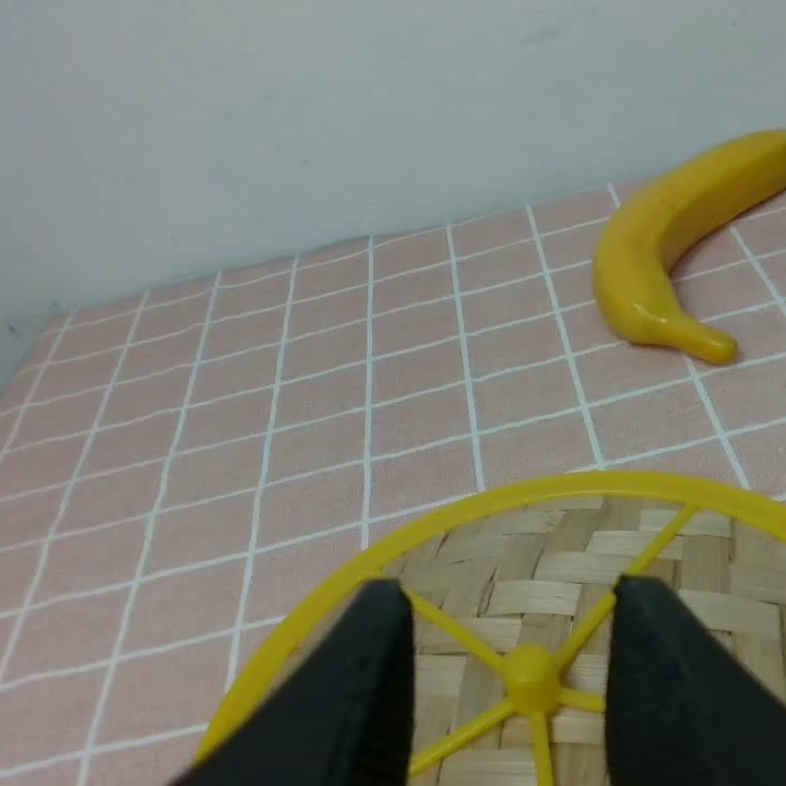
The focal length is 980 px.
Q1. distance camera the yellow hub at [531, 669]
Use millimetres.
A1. Around 256 mm.

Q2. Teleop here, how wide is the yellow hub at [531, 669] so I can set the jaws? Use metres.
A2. The yellow hub at [531, 669]: about 0.014 m.

